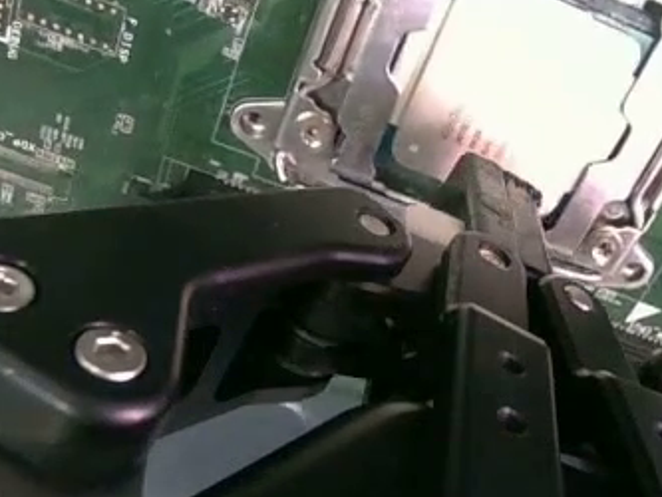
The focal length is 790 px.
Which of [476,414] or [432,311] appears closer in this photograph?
[476,414]

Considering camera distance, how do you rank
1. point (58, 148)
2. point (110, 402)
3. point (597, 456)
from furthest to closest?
point (58, 148)
point (597, 456)
point (110, 402)

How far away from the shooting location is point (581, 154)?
0.16 m

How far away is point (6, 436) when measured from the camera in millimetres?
74

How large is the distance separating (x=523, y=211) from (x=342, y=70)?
0.05m

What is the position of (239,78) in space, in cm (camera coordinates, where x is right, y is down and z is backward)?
(-1.9, -3.6, -16.9)

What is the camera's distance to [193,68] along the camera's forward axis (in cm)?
16.9

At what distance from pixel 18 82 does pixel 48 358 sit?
0.391ft

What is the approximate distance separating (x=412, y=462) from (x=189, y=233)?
0.04 meters

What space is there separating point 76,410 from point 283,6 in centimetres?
11.1

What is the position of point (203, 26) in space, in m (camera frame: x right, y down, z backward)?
(-0.026, -0.045, -0.165)

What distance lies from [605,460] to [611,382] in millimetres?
11

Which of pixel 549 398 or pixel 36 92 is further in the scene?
pixel 36 92

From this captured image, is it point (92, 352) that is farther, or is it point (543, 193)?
point (543, 193)

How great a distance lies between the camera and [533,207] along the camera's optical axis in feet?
0.51

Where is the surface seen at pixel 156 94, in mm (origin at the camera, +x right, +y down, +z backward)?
(-37, -33, -173)

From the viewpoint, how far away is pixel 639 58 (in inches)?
5.94

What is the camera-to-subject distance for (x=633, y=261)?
18.1cm

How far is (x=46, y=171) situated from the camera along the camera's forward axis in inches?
7.30

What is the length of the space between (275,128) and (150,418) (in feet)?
0.35

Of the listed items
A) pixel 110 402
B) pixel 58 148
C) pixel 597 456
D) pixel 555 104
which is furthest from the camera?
pixel 58 148

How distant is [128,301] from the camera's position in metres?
0.08

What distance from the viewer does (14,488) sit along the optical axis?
0.240ft
